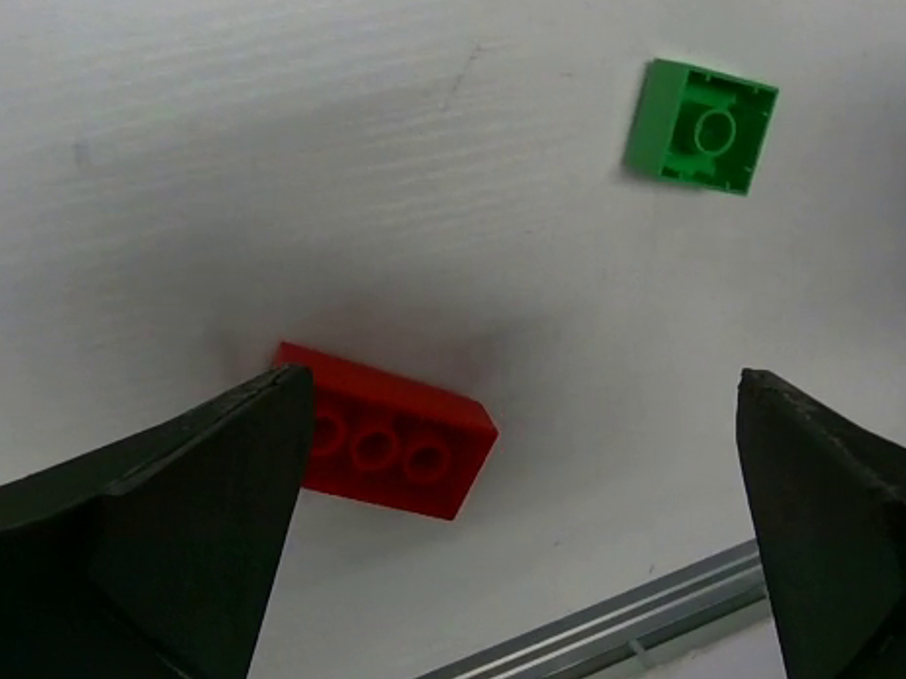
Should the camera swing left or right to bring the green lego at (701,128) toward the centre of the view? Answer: Right.
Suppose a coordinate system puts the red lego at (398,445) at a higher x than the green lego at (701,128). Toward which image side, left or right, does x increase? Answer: Left.
